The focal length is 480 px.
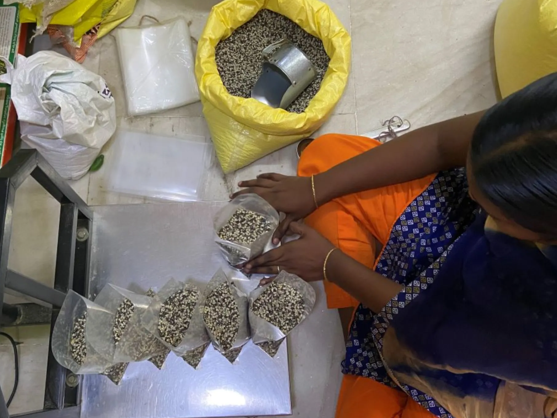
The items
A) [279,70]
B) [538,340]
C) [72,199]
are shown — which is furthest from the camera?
[279,70]

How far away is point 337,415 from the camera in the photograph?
98 centimetres

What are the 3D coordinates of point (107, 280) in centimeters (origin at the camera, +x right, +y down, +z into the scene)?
(-36, 15, 100)

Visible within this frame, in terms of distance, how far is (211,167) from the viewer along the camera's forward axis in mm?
1249

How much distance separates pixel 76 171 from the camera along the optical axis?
3.92 ft

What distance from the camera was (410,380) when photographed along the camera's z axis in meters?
0.78

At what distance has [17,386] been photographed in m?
1.12

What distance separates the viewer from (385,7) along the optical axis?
1.36 metres

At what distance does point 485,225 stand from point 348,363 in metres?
0.42

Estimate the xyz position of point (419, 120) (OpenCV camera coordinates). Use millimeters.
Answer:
(372, -233, 1294)

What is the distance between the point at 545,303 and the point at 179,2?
46.8 inches

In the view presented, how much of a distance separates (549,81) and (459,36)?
98 cm

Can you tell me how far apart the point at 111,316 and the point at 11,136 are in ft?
1.99

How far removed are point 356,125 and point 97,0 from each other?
73 cm

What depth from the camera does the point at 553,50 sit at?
1044mm

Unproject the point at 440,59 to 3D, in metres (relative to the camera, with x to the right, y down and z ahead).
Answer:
(0.44, -0.41, 1.34)

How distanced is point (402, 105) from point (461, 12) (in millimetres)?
336

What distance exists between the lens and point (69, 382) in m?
0.89

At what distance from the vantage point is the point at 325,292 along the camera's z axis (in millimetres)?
1089

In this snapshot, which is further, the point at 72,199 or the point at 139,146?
the point at 139,146

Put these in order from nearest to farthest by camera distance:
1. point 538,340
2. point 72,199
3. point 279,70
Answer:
point 538,340, point 72,199, point 279,70

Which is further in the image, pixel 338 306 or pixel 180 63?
pixel 180 63
